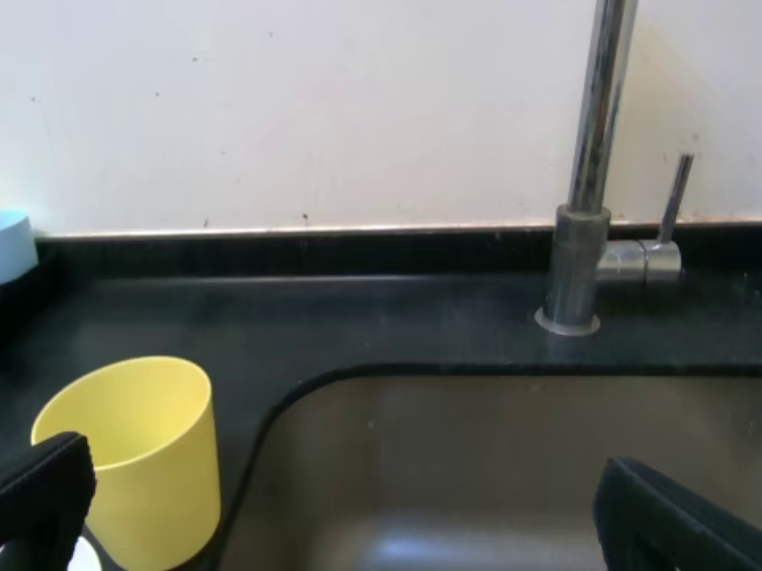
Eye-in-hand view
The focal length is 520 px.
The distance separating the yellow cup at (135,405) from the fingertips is 206 millimetres.
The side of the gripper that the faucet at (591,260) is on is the right.
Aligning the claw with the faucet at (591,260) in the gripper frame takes 174 millimetres right and 83 millimetres down.
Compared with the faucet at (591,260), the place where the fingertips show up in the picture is lower.
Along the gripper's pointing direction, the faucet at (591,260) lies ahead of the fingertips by 275 millimetres.
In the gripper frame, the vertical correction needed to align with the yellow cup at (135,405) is 105 millimetres down.
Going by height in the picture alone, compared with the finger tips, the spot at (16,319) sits higher.
